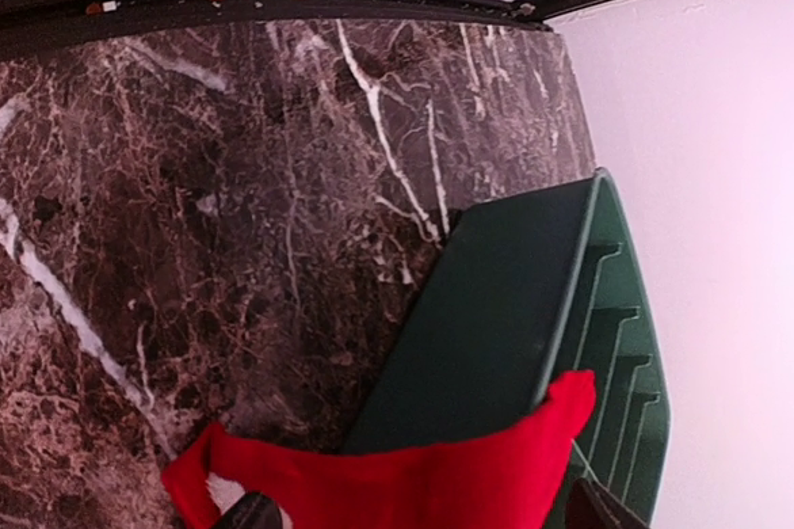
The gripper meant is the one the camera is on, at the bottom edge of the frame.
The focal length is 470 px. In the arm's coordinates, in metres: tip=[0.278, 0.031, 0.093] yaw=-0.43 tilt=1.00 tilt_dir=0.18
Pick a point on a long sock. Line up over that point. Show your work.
Long sock: pixel (399, 509)
Where the gripper would land: (275, 457)
Error right in the picture ≈ 0.016 m
Error up in the picture ≈ -0.013 m
Picture right, in the arm's axes = (cos(yaw), sin(yaw)) = (cos(-0.43), sin(-0.43)) = (0.909, -0.417)
Picture up, in the arm's axes = (-sin(yaw), cos(yaw)) = (0.417, 0.909)
Move = error right × picture right + error up × picture up = 0.016 × (0.909, -0.417) + (-0.013) × (0.417, 0.909) = (0.009, -0.018) m
Goal = tip + move = (0.278, 0.031) + (0.009, -0.018) = (0.287, 0.013) m
Length of the move = √(0.009² + (-0.018)²) = 0.02012 m
Lined up already (within 0.02 m)? 0.02012 ≥ 0.02, so no
